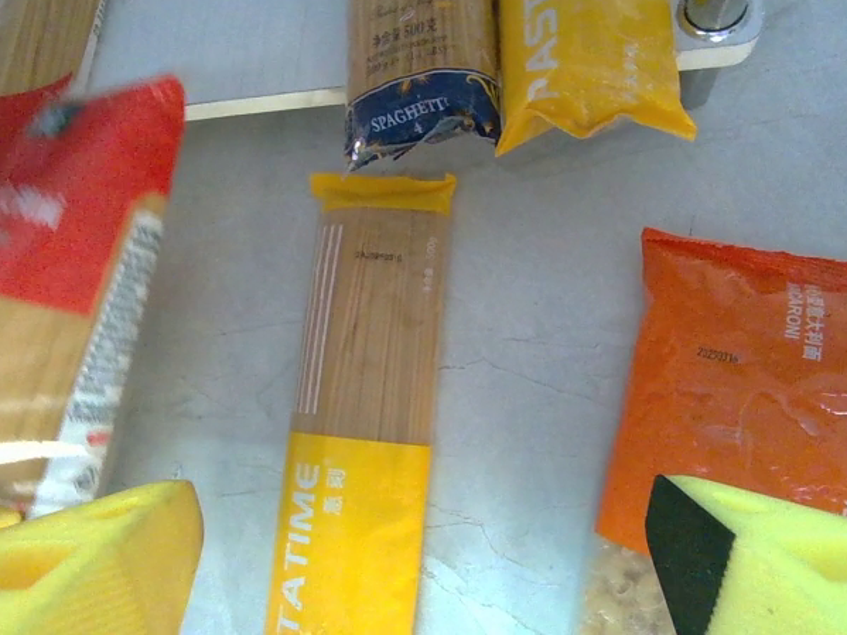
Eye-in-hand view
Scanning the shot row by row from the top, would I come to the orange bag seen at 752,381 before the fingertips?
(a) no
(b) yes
b
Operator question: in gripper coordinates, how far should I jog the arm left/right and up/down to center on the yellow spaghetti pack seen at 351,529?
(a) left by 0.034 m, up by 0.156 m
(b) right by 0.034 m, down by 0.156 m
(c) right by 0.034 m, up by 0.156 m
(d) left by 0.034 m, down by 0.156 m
d
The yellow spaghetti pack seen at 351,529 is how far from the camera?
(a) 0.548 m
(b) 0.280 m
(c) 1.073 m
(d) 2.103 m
b
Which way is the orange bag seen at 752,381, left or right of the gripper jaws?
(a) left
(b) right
b
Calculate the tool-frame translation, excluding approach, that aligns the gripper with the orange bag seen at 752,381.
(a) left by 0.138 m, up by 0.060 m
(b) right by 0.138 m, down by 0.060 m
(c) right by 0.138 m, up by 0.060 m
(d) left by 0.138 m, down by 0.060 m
b
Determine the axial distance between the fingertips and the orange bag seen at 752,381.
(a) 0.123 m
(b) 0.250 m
a
